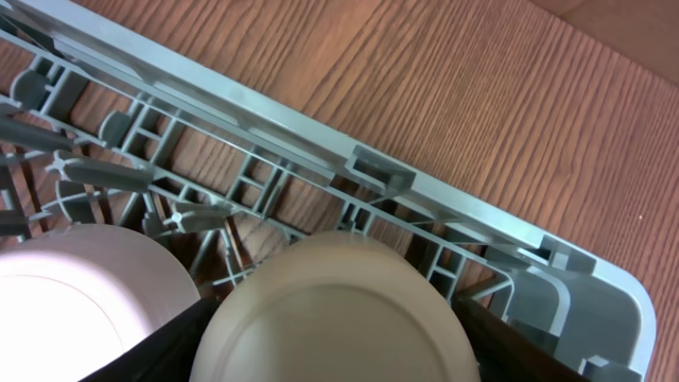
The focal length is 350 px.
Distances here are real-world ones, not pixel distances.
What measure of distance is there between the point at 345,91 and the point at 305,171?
8.0cm

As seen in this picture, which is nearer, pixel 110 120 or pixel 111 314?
pixel 111 314

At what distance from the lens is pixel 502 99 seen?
0.883 ft

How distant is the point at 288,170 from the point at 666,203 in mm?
306

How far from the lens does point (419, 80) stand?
262 millimetres

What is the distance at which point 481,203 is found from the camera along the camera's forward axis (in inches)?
6.05

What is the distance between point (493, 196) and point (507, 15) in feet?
0.49

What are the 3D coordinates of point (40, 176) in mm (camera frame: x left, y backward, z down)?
(192, -221, -8)

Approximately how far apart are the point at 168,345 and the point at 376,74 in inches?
9.16

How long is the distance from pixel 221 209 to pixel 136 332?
9.3 centimetres

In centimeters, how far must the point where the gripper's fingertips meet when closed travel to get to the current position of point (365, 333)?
2.7

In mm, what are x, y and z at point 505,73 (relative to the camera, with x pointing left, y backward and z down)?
(-135, -272, -92)

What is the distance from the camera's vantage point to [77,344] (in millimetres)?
134

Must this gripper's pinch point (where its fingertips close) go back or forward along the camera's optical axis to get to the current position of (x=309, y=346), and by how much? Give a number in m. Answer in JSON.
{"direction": "back", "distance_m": 0.026}

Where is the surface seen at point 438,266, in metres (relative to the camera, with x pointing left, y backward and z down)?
(-0.073, -0.245, 0.055)

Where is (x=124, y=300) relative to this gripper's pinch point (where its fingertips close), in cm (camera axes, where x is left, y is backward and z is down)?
(8.7, -4.6, 1.1)

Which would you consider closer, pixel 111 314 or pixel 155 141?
pixel 111 314

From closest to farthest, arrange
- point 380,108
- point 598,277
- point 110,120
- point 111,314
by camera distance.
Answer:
point 111,314 → point 598,277 → point 110,120 → point 380,108

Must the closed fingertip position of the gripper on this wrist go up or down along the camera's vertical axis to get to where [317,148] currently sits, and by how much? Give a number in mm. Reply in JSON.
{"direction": "up", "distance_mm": 53}

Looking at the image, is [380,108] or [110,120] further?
[380,108]

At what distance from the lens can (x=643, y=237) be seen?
27.2 cm

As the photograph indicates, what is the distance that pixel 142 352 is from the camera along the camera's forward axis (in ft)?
0.20

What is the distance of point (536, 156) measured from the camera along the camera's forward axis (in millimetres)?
268

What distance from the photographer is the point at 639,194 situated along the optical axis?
0.28 meters

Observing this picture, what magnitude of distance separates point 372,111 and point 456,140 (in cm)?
6.8

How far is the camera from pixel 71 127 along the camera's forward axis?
0.21m

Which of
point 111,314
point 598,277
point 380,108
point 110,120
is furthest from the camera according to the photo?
point 380,108
